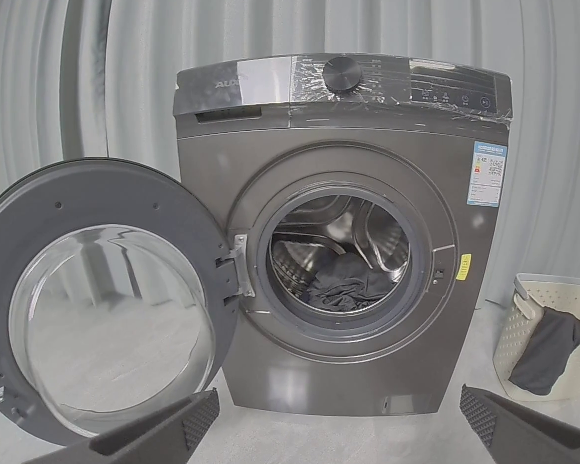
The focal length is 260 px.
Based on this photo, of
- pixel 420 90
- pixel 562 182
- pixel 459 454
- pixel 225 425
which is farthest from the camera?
pixel 562 182

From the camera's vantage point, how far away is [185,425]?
7.3cm

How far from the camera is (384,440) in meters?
0.499

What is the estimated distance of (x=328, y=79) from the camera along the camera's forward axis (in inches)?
14.12

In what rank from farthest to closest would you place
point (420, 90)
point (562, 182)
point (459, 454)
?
1. point (562, 182)
2. point (459, 454)
3. point (420, 90)

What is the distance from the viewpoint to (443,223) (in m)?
0.403

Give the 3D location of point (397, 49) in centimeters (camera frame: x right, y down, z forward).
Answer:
(35.9, -67.9, 78.1)

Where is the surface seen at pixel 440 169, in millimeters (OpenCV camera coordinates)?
(243, -110, 374)

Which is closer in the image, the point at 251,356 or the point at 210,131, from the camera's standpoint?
the point at 210,131

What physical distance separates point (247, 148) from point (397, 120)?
0.248m

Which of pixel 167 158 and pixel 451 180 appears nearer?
pixel 451 180

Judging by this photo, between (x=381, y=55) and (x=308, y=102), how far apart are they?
142 mm

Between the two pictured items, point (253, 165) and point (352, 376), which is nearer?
point (253, 165)

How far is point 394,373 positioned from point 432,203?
0.398 meters

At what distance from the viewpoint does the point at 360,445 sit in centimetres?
50.1

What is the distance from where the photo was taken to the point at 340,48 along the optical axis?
83.4cm

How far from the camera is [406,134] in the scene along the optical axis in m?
0.370

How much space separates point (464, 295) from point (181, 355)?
0.539 metres

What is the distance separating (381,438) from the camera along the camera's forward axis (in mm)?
506

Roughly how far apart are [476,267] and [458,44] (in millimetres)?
872

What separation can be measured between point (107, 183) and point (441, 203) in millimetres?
497

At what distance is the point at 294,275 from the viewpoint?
2.578ft

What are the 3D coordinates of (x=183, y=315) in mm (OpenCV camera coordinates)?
(-172, 127, 385)
